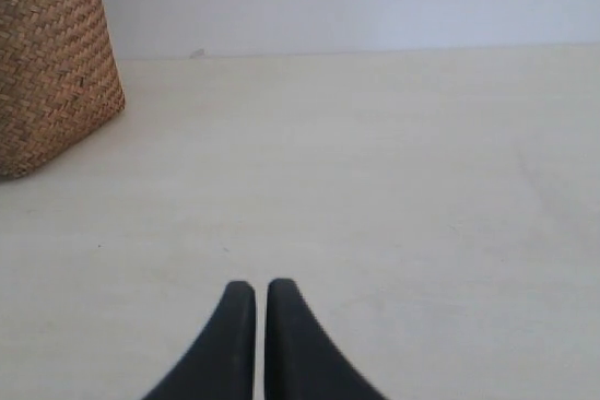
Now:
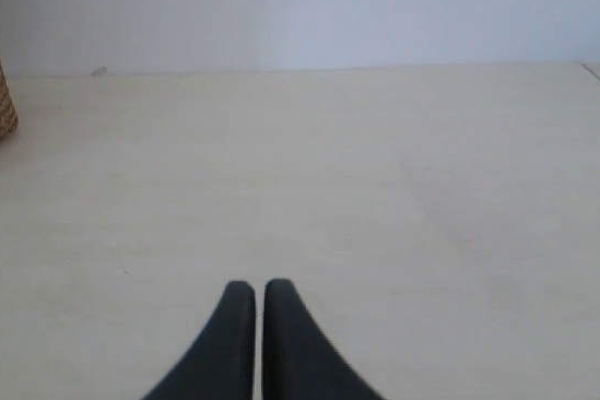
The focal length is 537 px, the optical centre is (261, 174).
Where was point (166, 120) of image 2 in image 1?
[263, 102]
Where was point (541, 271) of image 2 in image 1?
out of view
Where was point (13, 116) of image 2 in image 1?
[121, 97]
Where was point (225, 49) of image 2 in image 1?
[323, 30]
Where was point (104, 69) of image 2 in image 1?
[203, 51]
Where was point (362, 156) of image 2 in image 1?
[469, 141]
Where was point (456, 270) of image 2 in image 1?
[576, 266]
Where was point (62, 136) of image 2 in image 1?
[165, 116]
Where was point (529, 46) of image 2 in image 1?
out of view
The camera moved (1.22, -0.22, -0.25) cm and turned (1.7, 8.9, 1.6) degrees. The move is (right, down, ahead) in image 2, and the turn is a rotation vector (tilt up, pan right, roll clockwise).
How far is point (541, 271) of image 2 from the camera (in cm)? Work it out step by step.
In image 1: out of view, so can't triangulate
Depth ≈ 37.6 cm
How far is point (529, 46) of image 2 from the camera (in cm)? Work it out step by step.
In image 1: out of view, so can't triangulate
Depth ≈ 66.4 cm
